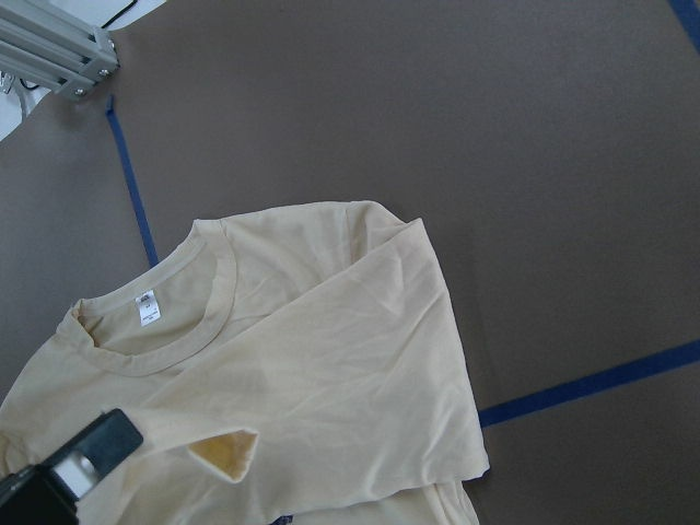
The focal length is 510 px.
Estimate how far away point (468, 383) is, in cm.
29.8
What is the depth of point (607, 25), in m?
0.286
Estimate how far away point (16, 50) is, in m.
0.390
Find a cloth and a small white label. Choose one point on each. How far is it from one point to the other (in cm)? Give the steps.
Cloth: pixel (295, 383), depth ≈ 34.6 cm
Small white label: pixel (149, 311), depth ≈ 41.8 cm
Offset in the image plane ≈ 13.6 cm
Depth offset = 41.8 - 34.6 = 7.2 cm
Straight-line distance = sqrt(offset in the image plane^2 + depth offset^2) = sqrt(13.6^2 + 7.2^2) = 15.4 cm
